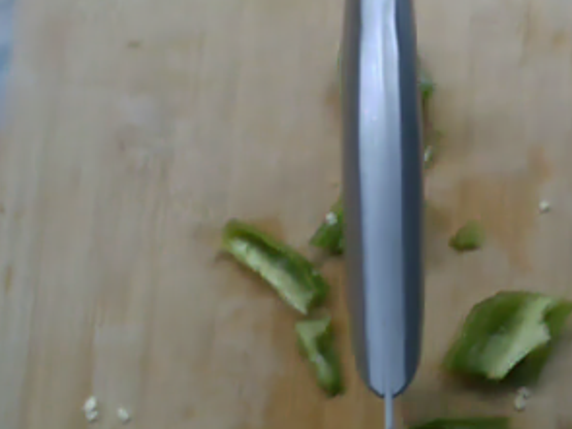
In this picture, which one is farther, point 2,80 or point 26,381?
point 2,80

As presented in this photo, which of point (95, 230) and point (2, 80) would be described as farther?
point (2, 80)

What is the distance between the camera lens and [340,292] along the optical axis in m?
0.301

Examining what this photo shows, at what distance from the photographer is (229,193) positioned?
1.010 feet

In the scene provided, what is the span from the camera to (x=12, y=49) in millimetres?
318

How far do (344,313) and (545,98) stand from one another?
0.342 feet

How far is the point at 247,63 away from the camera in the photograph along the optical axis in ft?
1.022

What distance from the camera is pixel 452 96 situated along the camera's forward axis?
0.304 m

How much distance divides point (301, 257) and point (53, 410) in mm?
97

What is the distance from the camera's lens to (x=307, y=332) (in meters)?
0.300

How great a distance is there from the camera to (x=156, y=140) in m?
0.311

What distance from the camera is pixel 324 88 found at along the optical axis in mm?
308

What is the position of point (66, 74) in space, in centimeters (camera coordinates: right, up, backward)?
(-7.4, 4.8, -31.6)

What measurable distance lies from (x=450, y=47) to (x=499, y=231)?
0.222ft

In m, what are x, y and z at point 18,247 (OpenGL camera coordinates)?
(-0.089, -0.011, -0.312)

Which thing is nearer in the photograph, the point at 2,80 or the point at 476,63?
the point at 476,63

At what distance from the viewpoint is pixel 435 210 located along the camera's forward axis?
0.301m

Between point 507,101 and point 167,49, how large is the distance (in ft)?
0.394

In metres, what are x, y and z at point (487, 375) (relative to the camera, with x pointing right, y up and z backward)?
(0.067, -0.054, -0.287)

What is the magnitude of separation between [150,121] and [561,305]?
0.508 feet

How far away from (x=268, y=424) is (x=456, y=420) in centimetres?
6.4
